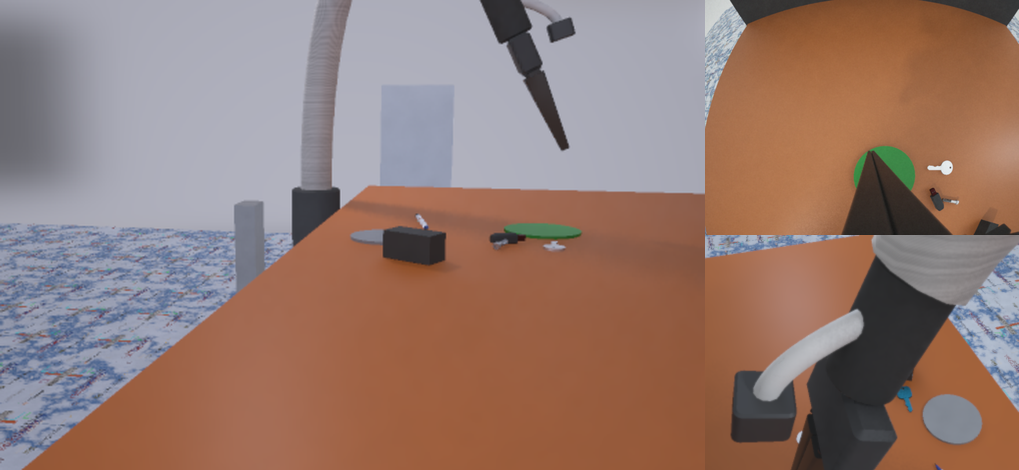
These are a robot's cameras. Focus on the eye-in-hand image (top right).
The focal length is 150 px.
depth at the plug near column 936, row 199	206mm
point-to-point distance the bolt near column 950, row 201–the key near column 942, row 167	66mm
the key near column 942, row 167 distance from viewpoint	232mm
